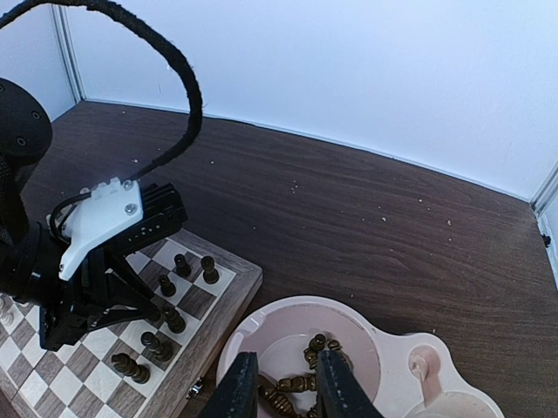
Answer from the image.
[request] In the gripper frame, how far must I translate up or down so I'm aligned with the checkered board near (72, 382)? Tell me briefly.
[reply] Looks like 14.4cm down.
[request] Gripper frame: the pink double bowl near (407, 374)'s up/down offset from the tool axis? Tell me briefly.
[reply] Go 12.6cm down.
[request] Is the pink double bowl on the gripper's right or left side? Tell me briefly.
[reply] That's right.
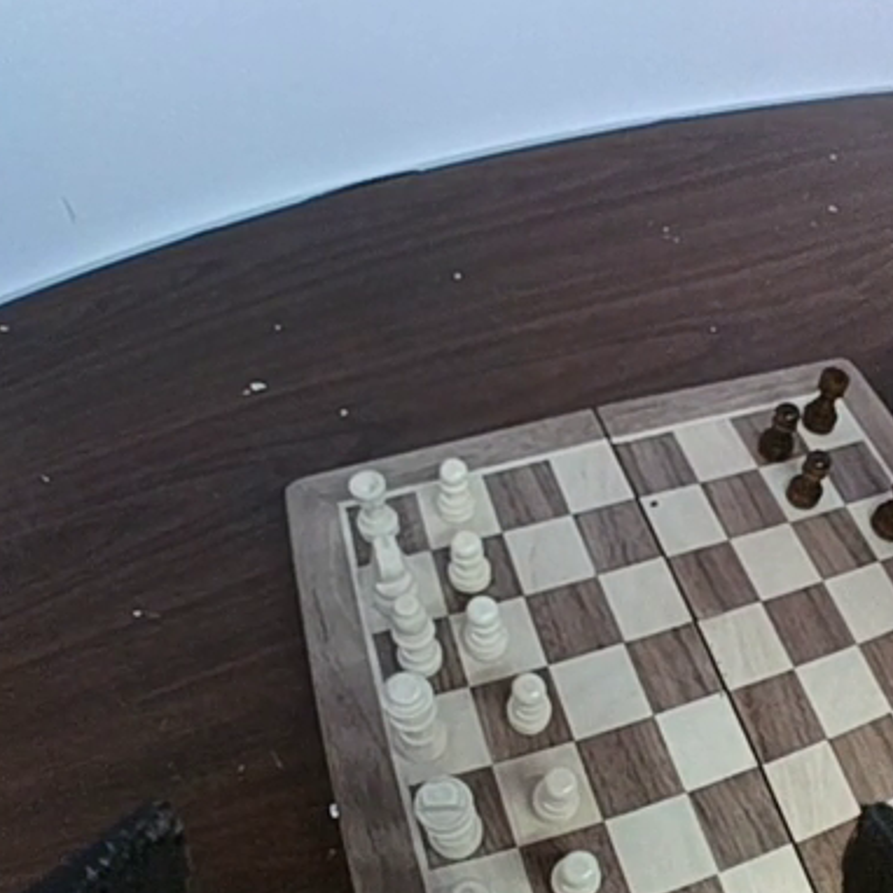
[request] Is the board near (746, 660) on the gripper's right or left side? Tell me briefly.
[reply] That's right.
